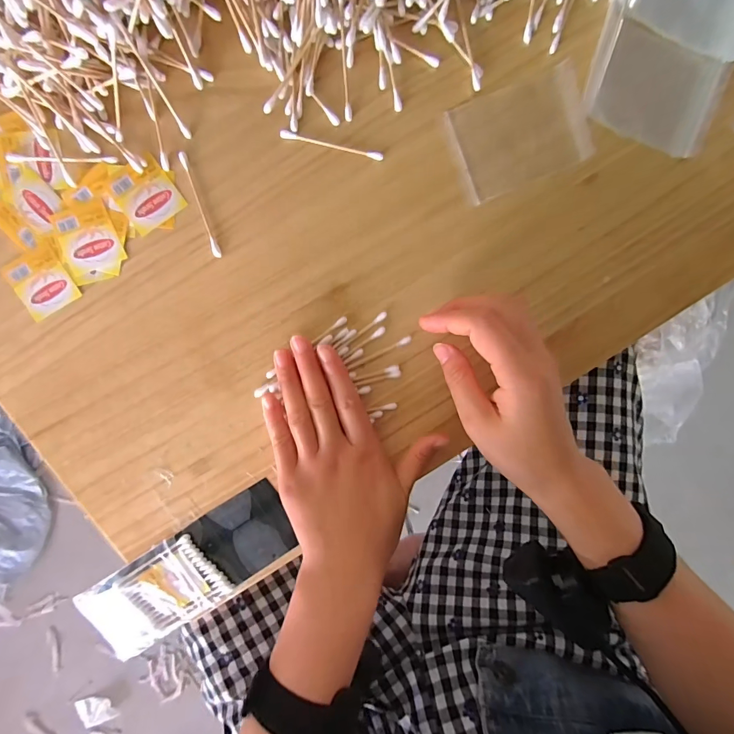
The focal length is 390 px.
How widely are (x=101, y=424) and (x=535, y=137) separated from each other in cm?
37.6

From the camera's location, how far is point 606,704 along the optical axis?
274 millimetres

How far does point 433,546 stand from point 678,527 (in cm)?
109.2

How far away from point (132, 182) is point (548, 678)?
1.498 feet

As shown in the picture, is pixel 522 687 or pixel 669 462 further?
pixel 669 462

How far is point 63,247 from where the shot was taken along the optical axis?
0.266m

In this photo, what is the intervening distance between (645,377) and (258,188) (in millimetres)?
779

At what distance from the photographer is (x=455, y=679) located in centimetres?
28.1

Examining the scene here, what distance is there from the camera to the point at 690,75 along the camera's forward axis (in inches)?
10.84

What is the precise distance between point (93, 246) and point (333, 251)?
0.537 ft

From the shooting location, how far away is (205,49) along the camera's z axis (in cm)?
25.8

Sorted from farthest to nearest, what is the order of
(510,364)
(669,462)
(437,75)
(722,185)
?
(669,462) → (722,185) → (437,75) → (510,364)

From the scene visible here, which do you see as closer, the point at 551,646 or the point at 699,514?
the point at 551,646

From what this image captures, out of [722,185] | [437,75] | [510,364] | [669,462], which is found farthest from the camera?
[669,462]

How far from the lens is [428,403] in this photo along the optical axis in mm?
293

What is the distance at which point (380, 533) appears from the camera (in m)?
0.262

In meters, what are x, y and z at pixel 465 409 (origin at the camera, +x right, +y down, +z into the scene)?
(0.062, 0.026, 0.243)

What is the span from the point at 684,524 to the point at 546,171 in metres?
1.206

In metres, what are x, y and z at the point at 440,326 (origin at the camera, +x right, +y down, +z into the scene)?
(0.047, -0.026, 0.250)

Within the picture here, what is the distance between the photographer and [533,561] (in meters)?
0.263

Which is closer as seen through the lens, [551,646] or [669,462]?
[551,646]

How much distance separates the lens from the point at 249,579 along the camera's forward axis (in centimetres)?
30.7

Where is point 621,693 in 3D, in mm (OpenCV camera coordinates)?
(184, 237, 281)
